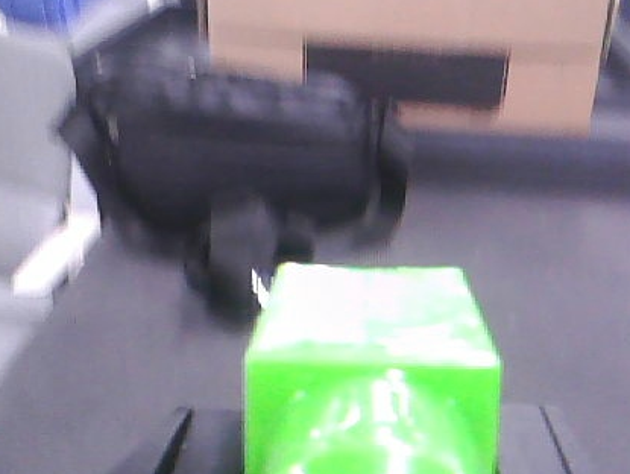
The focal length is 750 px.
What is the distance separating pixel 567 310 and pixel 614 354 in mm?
67

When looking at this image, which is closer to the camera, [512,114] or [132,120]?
[132,120]

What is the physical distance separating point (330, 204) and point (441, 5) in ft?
0.84

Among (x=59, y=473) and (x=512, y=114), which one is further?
(x=512, y=114)

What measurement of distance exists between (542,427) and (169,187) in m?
0.69

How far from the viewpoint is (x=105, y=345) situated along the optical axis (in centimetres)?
63.3

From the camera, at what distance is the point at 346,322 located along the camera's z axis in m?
0.10

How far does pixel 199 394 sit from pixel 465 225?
0.37 metres

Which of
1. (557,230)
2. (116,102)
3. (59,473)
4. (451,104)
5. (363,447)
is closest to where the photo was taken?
(363,447)

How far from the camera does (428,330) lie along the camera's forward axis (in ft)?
0.32

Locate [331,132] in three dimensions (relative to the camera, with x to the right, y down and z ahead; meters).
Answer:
(0.017, -0.106, 0.766)

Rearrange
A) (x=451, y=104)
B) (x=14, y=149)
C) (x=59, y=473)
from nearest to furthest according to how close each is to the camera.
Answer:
(x=59, y=473)
(x=451, y=104)
(x=14, y=149)

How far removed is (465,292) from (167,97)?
664 mm

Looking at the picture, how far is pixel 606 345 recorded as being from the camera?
0.64 m

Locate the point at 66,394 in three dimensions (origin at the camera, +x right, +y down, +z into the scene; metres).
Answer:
(-0.188, 0.119, 0.582)

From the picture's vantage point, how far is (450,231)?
0.80 m

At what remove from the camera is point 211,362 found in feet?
2.02

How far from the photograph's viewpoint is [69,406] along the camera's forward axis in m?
0.57

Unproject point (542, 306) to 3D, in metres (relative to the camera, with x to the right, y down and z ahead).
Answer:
(0.211, 0.064, 0.687)

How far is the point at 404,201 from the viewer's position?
782 millimetres

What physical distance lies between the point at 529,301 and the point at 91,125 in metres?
0.45

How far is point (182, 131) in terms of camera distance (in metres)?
0.75

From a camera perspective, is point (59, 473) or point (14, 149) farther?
point (14, 149)
